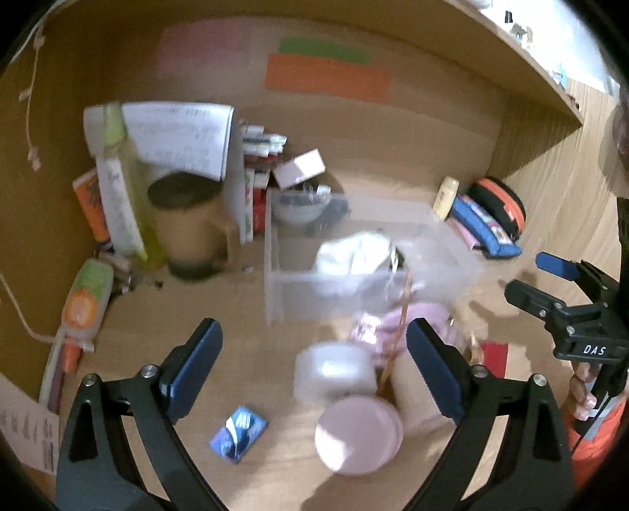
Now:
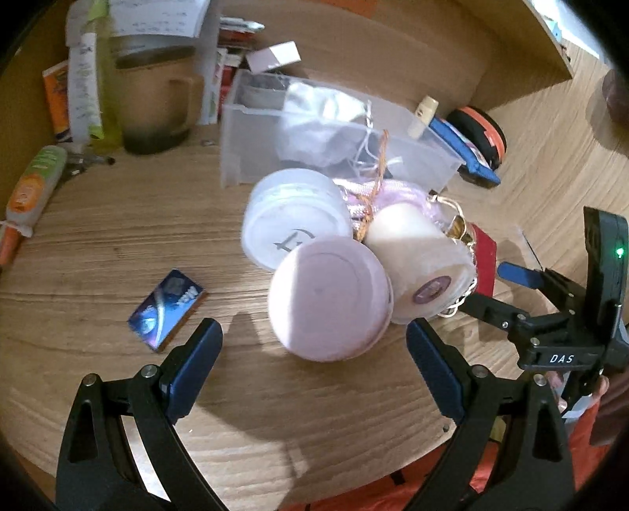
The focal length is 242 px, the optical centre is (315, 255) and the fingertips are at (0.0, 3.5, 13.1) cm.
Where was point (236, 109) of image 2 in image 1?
[278, 278]
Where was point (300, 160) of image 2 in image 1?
[335, 296]
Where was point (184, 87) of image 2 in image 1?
[222, 230]
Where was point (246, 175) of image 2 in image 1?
[288, 316]
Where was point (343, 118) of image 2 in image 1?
[370, 267]
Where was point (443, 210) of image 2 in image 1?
[459, 332]
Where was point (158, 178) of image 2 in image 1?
[207, 310]
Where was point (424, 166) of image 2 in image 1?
[444, 285]
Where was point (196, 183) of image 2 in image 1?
[244, 319]
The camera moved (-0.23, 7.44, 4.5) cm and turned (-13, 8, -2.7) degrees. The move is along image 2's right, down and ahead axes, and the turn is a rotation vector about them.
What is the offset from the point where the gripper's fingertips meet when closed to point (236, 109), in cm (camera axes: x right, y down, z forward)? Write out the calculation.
Match in image 1: (278, 278)
Lens distortion: too large to triangulate
Depth ≈ 14.1 cm
Right of the camera ≈ -5.6 cm
Down from the camera ≈ -10.3 cm
From the fingertips = (right, down, depth) - fingertips = (-5.6, -10.3, 14.1) - (0.0, 3.5, 13.1) = (-5.6, -13.8, 1.0) cm
Is that point where the fingertips would close? no
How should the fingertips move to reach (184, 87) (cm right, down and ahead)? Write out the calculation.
Match in image 1: (222, 230)
Lens distortion: too large to triangulate
Depth ≈ 16.1 cm
Right of the camera ≈ -12.3 cm
Down from the camera ≈ -15.8 cm
From the fingertips = (right, down, depth) - fingertips = (-12.3, -15.8, 16.1) - (0.0, 3.5, 13.1) = (-12.3, -19.3, 3.0) cm
Is that point where the fingertips would close? no
